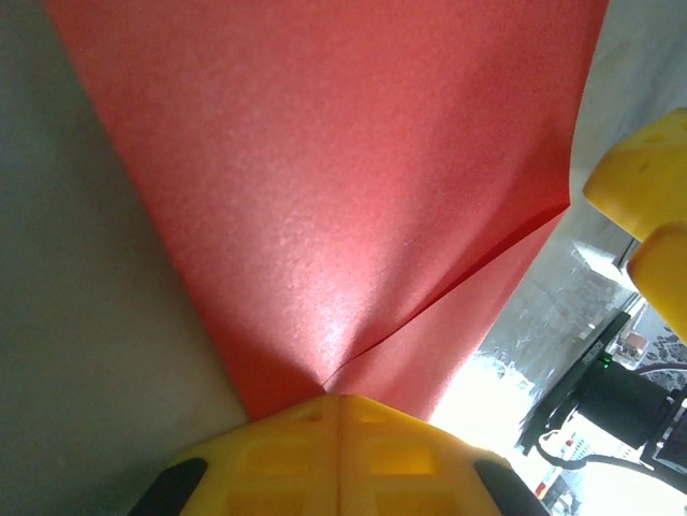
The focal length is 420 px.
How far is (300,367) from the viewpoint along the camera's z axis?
0.08m

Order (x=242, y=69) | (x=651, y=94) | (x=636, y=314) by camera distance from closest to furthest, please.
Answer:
(x=242, y=69)
(x=651, y=94)
(x=636, y=314)

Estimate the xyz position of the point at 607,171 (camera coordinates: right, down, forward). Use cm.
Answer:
(7.6, -2.5, 11.7)

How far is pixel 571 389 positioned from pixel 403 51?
0.39m

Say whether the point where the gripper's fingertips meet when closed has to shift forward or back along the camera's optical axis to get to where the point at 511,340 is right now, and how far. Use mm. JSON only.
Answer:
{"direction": "forward", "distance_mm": 87}

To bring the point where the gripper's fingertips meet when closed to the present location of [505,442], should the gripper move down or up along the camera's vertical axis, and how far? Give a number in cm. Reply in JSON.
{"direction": "down", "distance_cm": 10.0}

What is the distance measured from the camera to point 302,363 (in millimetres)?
80

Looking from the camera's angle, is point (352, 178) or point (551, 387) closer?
point (352, 178)

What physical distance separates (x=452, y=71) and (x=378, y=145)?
19 millimetres

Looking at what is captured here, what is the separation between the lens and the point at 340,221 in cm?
6.9

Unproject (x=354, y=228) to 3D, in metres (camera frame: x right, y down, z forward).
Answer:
(0.003, -0.006, 0.073)

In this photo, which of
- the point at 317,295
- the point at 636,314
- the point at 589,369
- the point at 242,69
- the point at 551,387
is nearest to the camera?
the point at 242,69

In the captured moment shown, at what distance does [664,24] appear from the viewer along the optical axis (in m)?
0.13

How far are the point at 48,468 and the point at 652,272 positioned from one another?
11.1 centimetres

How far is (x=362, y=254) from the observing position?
77 millimetres

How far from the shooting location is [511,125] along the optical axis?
0.09 m

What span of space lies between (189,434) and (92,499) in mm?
15

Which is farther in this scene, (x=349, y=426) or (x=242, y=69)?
(x=349, y=426)

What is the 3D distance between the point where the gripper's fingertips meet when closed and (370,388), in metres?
0.01

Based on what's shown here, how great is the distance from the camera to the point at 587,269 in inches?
8.85

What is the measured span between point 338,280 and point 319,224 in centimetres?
1.4

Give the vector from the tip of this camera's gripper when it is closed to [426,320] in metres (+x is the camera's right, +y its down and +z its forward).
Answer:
(0.023, -0.019, 0.016)

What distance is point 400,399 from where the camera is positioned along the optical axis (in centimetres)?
12.3

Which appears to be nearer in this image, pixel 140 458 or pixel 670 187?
pixel 140 458

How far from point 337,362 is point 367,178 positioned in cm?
4.0

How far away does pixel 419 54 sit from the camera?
0.210 feet

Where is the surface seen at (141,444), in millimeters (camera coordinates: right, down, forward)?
(-29, 27, 62)
